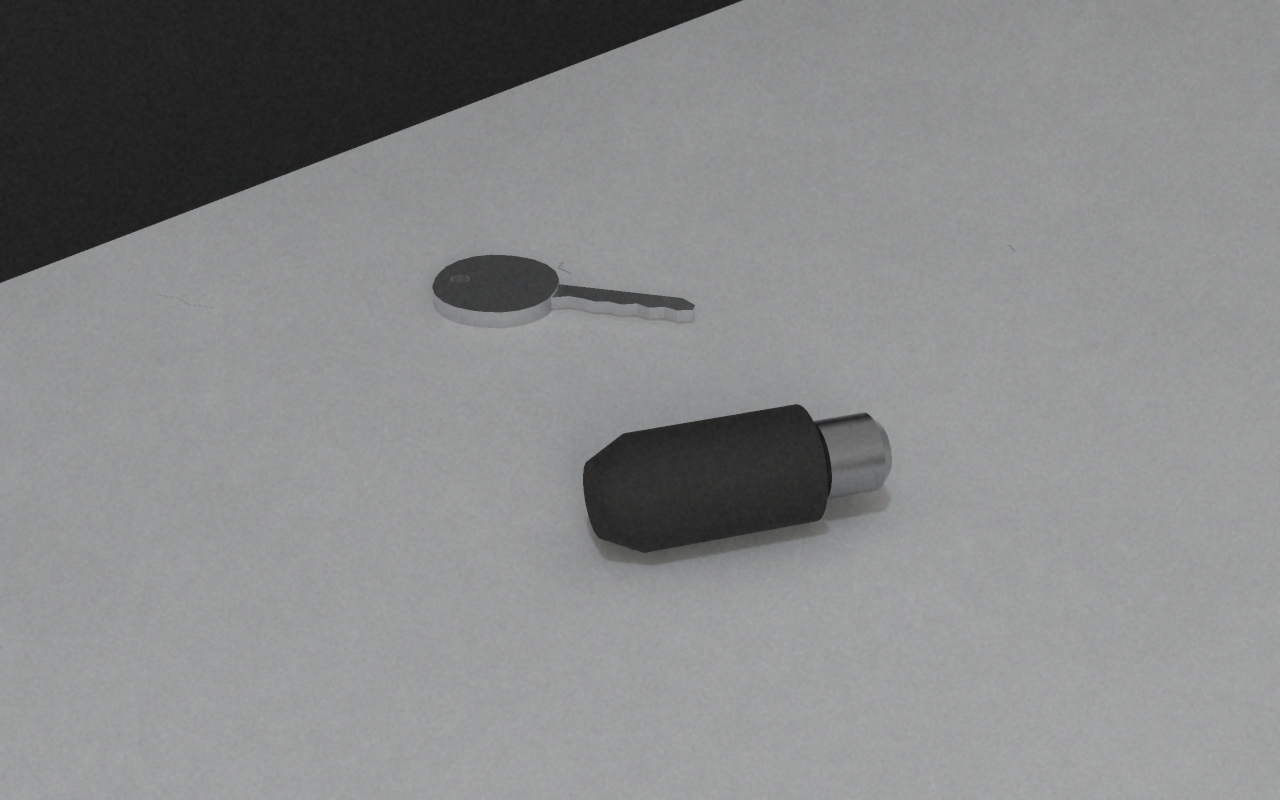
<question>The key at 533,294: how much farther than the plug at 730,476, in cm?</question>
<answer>8.3 centimeters</answer>
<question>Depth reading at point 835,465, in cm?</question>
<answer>41.3 centimeters</answer>
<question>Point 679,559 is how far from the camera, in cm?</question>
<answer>41.2 centimeters</answer>
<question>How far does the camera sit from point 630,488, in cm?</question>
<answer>40.1 centimeters</answer>
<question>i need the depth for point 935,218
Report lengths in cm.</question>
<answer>52.6 centimeters</answer>
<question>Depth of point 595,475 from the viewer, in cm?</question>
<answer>40.5 centimeters</answer>
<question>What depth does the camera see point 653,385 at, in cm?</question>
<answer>46.3 centimeters</answer>
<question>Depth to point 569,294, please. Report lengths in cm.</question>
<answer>48.9 centimeters</answer>
